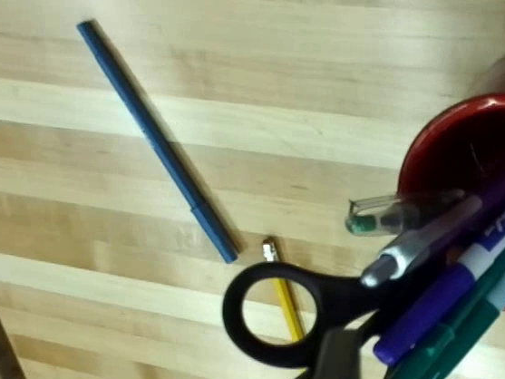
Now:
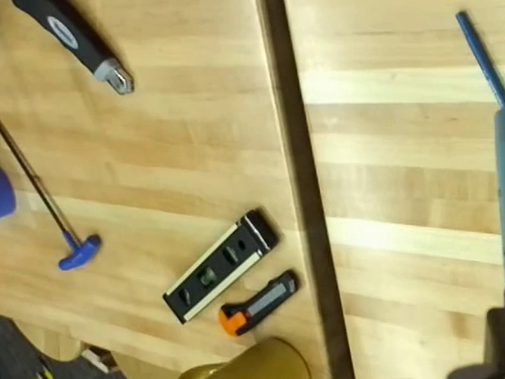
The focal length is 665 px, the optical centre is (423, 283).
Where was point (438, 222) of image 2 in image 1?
[106, 267]
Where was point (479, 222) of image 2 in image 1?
[154, 272]
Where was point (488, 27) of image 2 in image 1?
[123, 46]
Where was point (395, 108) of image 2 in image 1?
[27, 129]
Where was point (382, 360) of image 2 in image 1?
out of view
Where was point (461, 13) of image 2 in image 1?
[85, 23]
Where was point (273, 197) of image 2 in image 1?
out of view
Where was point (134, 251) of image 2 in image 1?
out of view
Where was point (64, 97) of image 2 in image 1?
out of view
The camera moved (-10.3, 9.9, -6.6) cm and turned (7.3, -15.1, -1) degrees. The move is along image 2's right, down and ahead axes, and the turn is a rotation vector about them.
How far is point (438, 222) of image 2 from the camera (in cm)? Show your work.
Same point in image 1: (106, 267)
Lens distortion: small
With the camera's turn undone = (106, 267) rotated by (-7.3, 15.1, 1) degrees = (300, 347)
Shift in x = 300 − 438 = -138 px
Pixels from centre = 300 − 423 = -123 px
Depth = (focal length × move right − pixels from centre × move ahead) ÷ shift = (665 × (-10.3) − (-123) × (-6.6)) ÷ (-138) = (-6849.5 − 811.8) ÷ (-138) = -7661.3 ÷ (-138) = 55.5 cm
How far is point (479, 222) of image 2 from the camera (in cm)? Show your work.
Same point in image 1: (154, 272)
Lens distortion: small
With the camera's turn undone = (154, 272) rotated by (-7.3, 15.1, 1) degrees = (341, 352)
Shift in x = 341 − 479 = -138 px
Pixels from centre = 341 − 423 = -82 px
Depth = (focal length × move right − pixels from centre × move ahead) ÷ shift = (665 × (-10.3) − (-82) × (-6.6)) ÷ (-138) = (-6849.5 − 541.2) ÷ (-138) = -7390.7 ÷ (-138) = 53.6 cm
